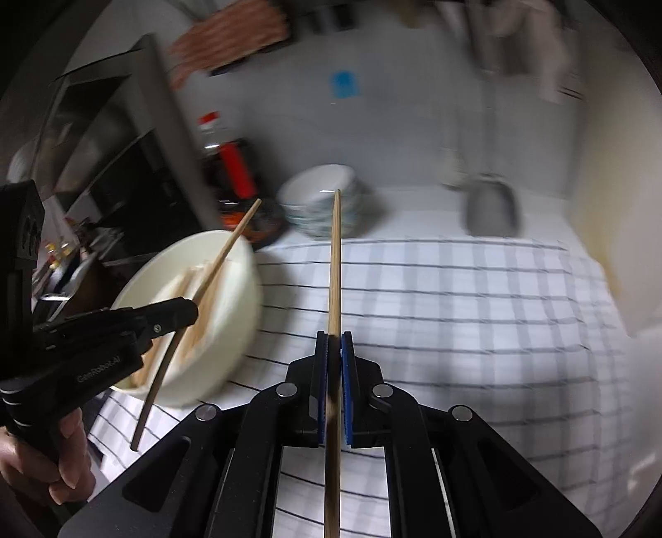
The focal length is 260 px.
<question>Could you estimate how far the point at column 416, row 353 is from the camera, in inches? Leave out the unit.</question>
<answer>9.9</answer>
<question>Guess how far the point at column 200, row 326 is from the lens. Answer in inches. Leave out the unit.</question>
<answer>12.3</answer>
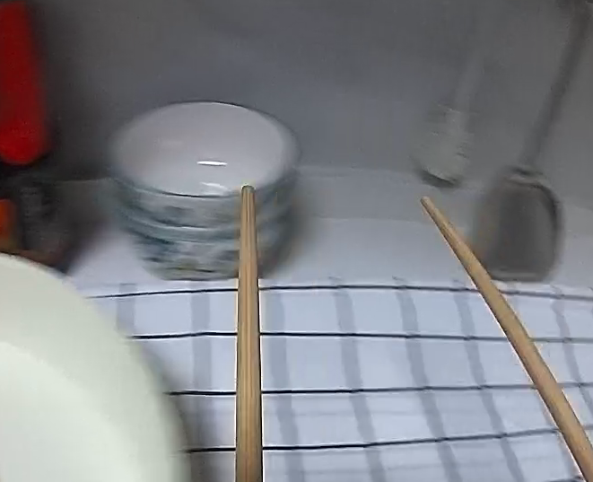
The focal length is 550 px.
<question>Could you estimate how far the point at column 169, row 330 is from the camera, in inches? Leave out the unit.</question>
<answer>13.0</answer>
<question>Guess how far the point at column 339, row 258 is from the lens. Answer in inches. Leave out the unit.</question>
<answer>17.6</answer>
